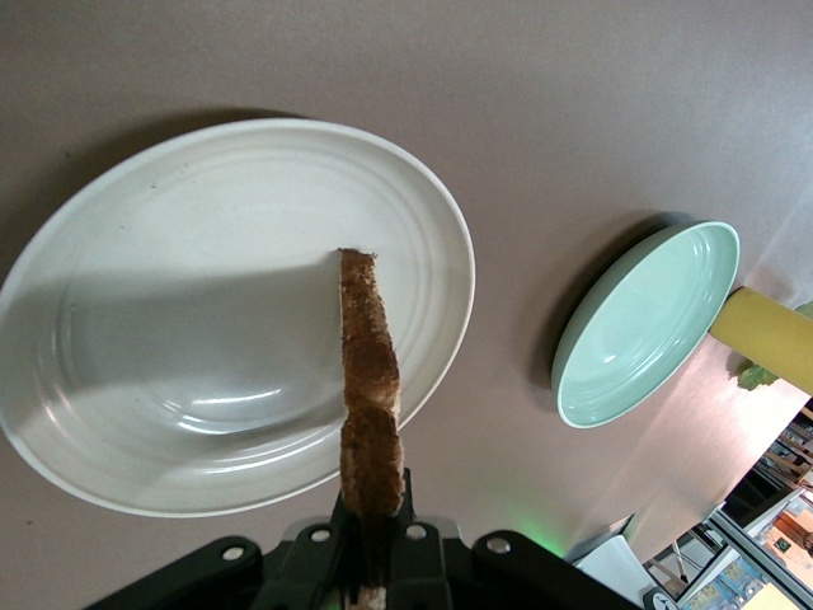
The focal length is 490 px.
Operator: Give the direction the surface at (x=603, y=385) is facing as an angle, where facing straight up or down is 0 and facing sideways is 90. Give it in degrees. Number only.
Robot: 19
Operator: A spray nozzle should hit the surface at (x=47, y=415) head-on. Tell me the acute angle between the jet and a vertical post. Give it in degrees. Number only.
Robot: 33
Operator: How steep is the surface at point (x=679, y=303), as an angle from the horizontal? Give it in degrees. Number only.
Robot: 17
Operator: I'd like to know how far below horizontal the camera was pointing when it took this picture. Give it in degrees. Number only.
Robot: 44
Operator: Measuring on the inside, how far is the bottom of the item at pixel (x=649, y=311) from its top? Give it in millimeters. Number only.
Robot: 24
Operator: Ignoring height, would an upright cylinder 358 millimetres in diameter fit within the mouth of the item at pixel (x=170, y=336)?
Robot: Nope
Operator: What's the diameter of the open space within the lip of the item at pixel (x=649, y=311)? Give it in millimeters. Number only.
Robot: 188
